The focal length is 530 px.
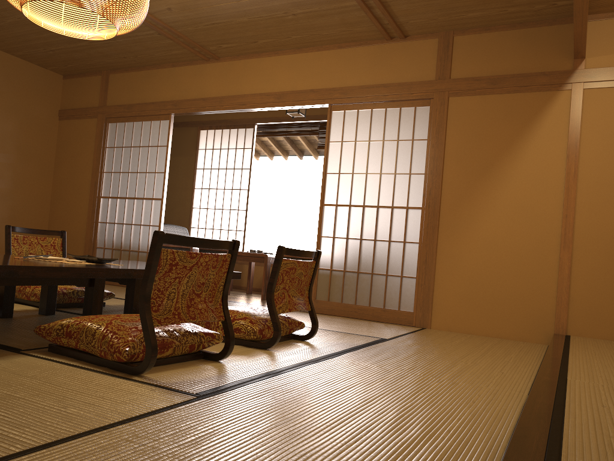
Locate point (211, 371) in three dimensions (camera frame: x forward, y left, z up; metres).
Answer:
(2.15, 0.38, -0.53)

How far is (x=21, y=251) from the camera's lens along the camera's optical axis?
4.00 m

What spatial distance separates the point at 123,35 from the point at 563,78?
157 inches

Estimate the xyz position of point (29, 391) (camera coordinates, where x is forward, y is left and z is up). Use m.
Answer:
(1.67, 0.87, -0.47)

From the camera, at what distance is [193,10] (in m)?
4.51

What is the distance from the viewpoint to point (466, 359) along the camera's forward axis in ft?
9.82

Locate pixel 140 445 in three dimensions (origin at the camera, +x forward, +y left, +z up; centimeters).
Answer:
(130, 41, -50)

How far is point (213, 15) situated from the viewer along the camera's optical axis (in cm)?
457

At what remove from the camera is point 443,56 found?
14.7 ft

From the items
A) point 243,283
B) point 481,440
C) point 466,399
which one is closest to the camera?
point 481,440

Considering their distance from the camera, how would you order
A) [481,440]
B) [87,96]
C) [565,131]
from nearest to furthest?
[481,440]
[565,131]
[87,96]

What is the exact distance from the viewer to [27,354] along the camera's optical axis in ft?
7.13

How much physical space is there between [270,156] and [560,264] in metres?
5.94

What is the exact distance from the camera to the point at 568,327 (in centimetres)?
393

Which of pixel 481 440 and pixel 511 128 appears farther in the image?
pixel 511 128

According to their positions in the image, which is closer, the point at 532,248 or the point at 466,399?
the point at 466,399

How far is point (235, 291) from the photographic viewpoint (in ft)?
22.1

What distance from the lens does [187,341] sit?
228 centimetres

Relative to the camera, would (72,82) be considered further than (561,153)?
Yes

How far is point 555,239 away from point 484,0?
73.1 inches

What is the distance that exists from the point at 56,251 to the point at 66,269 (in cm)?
201

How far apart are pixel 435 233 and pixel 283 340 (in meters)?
1.91

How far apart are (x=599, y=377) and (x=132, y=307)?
2340 mm
